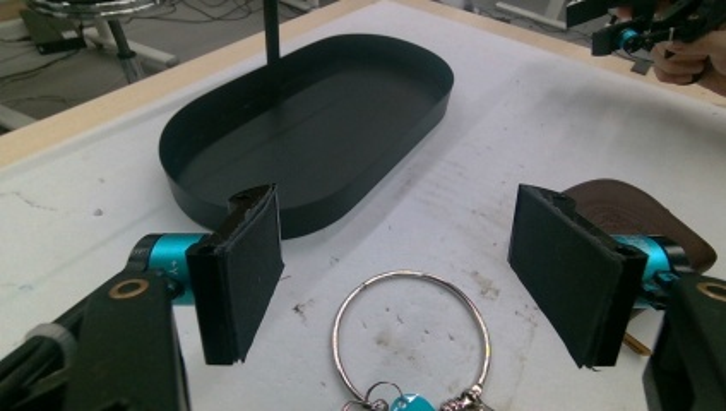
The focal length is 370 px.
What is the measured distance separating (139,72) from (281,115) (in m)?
0.981

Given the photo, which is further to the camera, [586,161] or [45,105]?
[45,105]

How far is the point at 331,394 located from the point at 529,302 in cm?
13.2

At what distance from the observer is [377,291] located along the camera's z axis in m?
0.225

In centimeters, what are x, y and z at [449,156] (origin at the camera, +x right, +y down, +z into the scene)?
(7.5, -4.2, 32.3)

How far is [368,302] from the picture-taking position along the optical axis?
0.722ft

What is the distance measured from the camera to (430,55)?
393 millimetres

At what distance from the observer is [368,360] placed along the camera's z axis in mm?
197

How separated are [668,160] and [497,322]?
0.273 metres

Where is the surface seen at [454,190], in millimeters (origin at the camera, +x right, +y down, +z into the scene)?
(72, -11, 294)

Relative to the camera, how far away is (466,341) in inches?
8.21

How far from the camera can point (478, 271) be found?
0.242m

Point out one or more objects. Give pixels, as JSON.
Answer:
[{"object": "ring", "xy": [411, 327]}]

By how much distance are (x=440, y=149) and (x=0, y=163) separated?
0.351 m

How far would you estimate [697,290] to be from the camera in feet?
0.215

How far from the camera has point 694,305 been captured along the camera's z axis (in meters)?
0.062

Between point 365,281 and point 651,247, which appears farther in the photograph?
point 365,281

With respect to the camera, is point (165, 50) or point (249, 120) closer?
point (249, 120)
